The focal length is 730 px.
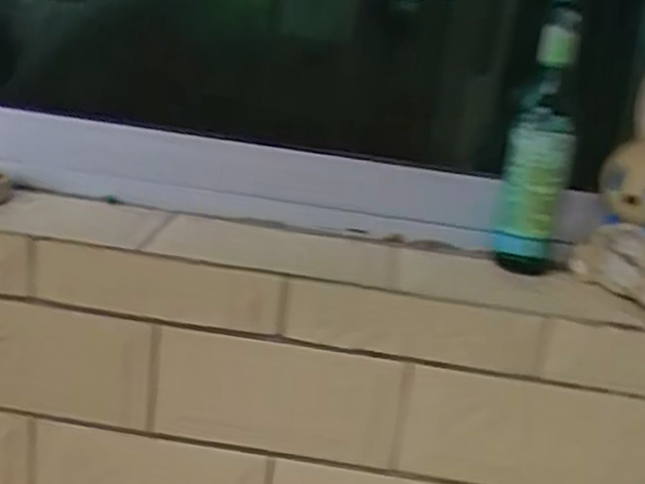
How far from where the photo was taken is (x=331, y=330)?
58.6 cm

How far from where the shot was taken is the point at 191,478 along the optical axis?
2.037 feet

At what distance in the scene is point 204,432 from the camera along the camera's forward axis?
23.93 inches

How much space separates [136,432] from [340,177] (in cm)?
28.4

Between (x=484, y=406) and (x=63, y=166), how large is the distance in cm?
42.6

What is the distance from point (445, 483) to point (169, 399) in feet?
0.775

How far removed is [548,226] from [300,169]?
0.732ft

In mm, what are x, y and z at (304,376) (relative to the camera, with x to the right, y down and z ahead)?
(-15, 107, 584)

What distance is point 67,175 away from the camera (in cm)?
67.4

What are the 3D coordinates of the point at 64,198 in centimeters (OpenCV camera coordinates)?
(-23.8, -4.0, 68.2)

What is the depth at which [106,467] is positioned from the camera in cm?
62.1

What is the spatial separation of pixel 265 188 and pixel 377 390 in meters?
0.210

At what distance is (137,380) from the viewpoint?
0.599 m

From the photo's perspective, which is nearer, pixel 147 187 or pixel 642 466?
pixel 642 466

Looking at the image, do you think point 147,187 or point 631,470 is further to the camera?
point 147,187

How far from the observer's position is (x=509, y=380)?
0.575 meters

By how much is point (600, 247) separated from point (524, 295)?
9.9 cm

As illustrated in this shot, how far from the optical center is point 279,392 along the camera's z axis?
58.9 cm

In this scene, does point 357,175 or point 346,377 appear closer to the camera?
point 346,377

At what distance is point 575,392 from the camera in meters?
0.574

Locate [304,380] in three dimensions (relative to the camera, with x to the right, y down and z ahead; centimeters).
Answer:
(-1.5, 11.0, 58.5)
